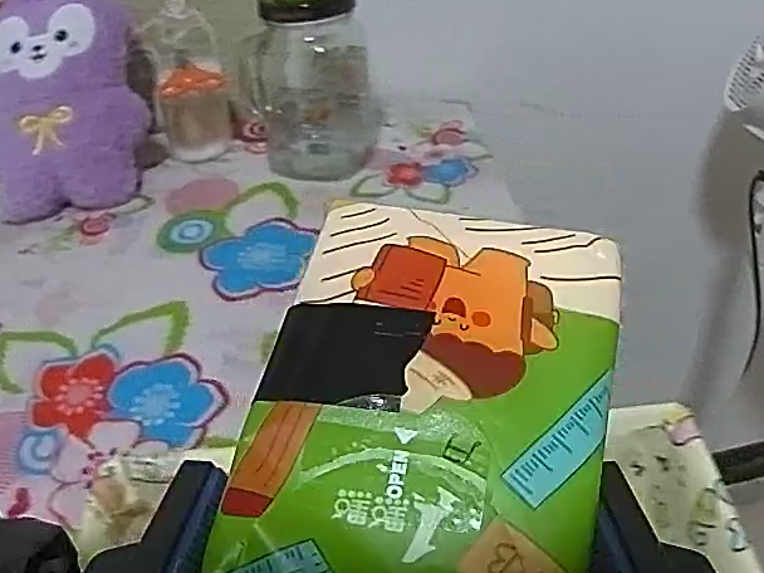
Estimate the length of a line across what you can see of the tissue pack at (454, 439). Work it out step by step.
Physical span ≈ 5.1 cm
Endpoints: (252, 399), (600, 469)
Span in the image = √((600 - 252)² + (469 - 399)²) = 355 px
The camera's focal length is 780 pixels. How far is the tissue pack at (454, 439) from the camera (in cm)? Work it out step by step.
Distance = focal length × physical span / span in the image = 780 × 5.1 / 355 = 11.2 cm
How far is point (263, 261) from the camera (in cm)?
49.9
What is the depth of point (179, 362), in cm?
42.3
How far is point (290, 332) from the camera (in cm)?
11.9
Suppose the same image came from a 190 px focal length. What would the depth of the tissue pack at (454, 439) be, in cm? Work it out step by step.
Distance = focal length × physical span / span in the image = 190 × 5.1 / 355 = 2.7 cm
